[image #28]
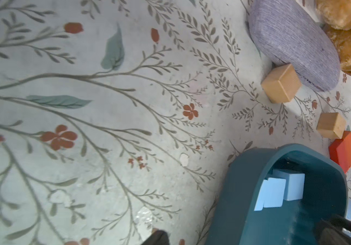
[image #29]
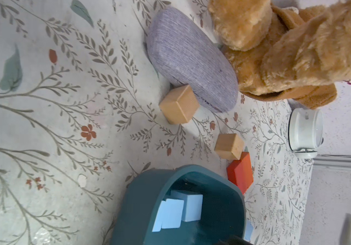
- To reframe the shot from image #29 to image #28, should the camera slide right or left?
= left
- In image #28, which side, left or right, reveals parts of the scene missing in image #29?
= left
